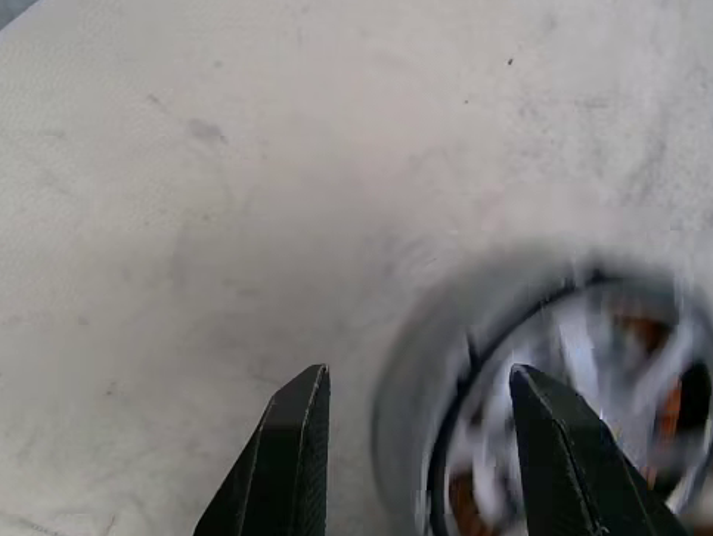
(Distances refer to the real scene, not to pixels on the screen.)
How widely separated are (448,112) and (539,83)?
3.0 centimetres

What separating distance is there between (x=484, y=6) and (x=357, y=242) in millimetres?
67

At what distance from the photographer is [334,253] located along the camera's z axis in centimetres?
13.6

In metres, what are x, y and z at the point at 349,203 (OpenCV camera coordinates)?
(-0.002, -0.015, 0.136)

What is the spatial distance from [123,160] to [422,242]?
0.07 meters

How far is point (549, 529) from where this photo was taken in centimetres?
7.6

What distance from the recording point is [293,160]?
0.13 metres

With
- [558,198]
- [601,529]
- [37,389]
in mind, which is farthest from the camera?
[558,198]

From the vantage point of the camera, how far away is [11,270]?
0.354 feet

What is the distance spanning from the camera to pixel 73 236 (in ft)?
0.37

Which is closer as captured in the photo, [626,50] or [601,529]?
[601,529]

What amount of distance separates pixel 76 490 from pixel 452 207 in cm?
10.7

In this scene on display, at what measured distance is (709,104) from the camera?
18.5cm

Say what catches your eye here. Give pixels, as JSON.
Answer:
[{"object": "spoked rotor", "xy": [586, 389]}]

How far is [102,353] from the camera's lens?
116mm

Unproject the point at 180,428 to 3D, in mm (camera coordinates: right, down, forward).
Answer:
(-38, 35, 124)

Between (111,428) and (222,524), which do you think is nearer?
(222,524)

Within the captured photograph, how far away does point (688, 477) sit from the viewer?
16.8 cm
